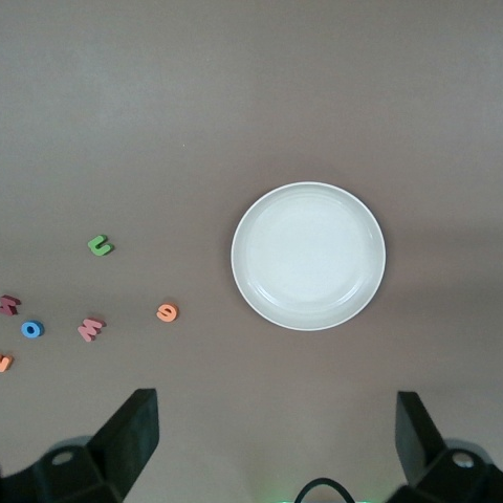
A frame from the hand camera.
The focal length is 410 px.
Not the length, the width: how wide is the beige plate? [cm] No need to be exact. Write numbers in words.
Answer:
Twenty centimetres
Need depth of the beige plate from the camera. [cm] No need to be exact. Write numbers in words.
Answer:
Fifty-four centimetres
